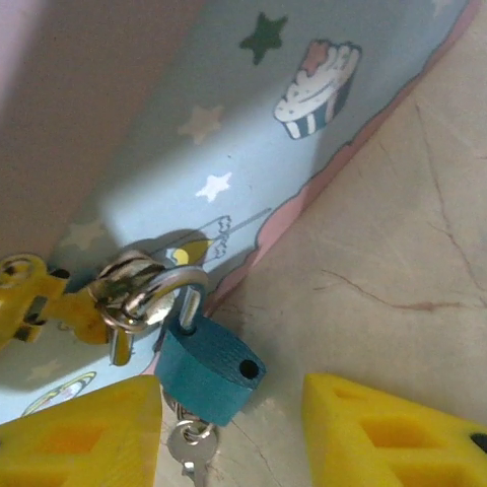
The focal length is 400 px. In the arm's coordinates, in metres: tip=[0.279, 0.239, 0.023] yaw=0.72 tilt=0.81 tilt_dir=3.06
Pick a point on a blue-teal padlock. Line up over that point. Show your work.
Blue-teal padlock: pixel (208, 371)
Going straight down, the gripper lands at: (229, 395)
Offset right in the image: about -0.002 m
Offset up in the image: about 0.007 m
Image right, in the arm's axes = (cos(yaw), sin(yaw)) = (cos(0.72), sin(0.72)) = (0.752, 0.659)
Image up, in the arm's axes = (-sin(yaw), cos(yaw)) = (-0.659, 0.752)
Move = offset right * image right + offset up * image up = -0.002 * (0.752, 0.659) + 0.007 * (-0.659, 0.752) = (-0.006, 0.004) m
New position = tip + move = (0.279, 0.239) + (-0.006, 0.004) = (0.273, 0.243) m
Length of the move = sqrt((-0.006)^2 + 0.004^2) = 0.007 m
Lined up before the move (within 0.02 m)? 0.007 < 0.02, so yes
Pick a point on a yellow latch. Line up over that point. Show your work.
Yellow latch: pixel (5, 305)
Going straight down, the gripper lands at: (229, 395)
Offset right in the image: about -0.006 m
Offset up in the image: about 0.024 m
Image right, in the arm's axes = (cos(yaw), sin(yaw)) = (cos(0.72), sin(0.72)) = (0.752, 0.659)
Image up, in the arm's axes = (-sin(yaw), cos(yaw)) = (-0.659, 0.752)
Move = offset right * image right + offset up * image up = -0.006 * (0.752, 0.659) + 0.024 * (-0.659, 0.752) = (-0.020, 0.014) m
New position = tip + move = (0.279, 0.239) + (-0.020, 0.014) = (0.259, 0.253) m
Length of the move = sqrt((-0.020)^2 + 0.014^2) = 0.024 m
Lined up before the move (within 0.02 m)? 0.024 >= 0.02, so no
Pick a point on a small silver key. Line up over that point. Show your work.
Small silver key: pixel (187, 442)
Going straight down, the gripper lands at: (229, 395)
Offset right in the image: about -0.027 m
Offset up in the image: about -0.022 m
Image right, in the arm's axes = (cos(yaw), sin(yaw)) = (cos(0.72), sin(0.72)) = (0.752, 0.659)
Image up, in the arm's axes = (-sin(yaw), cos(yaw)) = (-0.659, 0.752)
Move = offset right * image right + offset up * image up = -0.027 * (0.752, 0.659) + (-0.022) * (-0.659, 0.752) = (-0.006, -0.034) m
New position = tip + move = (0.279, 0.239) + (-0.006, -0.034) = (0.273, 0.205) m
Length of the move = sqrt((-0.006)^2 + (-0.034)^2) = 0.035 m
Lined up before the move (within 0.02 m)? 0.035 >= 0.02, so no
